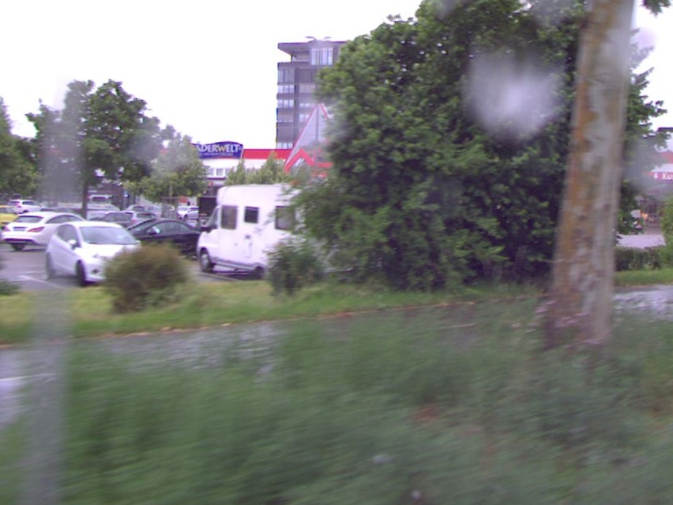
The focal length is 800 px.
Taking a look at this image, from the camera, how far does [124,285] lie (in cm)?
1185

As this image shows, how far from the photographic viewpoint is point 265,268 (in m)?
13.1

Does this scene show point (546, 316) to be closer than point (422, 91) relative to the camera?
Yes

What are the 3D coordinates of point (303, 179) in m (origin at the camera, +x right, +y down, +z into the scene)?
(-0.59, -1.29, 14.59)

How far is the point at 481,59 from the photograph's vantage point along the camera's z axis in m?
14.6

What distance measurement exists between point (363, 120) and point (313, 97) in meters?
3.94

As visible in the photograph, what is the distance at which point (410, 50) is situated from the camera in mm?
17122

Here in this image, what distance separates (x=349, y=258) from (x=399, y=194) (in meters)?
1.49

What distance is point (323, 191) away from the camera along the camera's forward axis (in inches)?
560

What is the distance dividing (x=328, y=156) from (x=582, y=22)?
895cm

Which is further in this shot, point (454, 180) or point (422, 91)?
point (422, 91)

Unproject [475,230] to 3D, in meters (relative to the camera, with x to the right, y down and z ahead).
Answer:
(2.93, -0.44, 16.55)

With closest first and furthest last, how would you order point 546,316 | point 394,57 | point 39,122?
point 546,316 → point 394,57 → point 39,122

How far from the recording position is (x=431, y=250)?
46.3 ft

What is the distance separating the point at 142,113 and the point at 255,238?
16.6 metres

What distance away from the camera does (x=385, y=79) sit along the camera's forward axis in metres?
17.5

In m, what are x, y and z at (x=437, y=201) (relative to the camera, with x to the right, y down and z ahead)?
(1.76, -0.84, 13.67)

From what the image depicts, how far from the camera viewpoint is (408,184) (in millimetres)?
14061

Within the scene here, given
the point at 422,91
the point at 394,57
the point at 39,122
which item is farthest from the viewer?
the point at 39,122

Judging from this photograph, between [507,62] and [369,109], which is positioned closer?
[369,109]

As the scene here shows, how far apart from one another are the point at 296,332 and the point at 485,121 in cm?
708

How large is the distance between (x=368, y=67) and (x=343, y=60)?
252 centimetres

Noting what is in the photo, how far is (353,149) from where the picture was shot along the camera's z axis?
13.8m
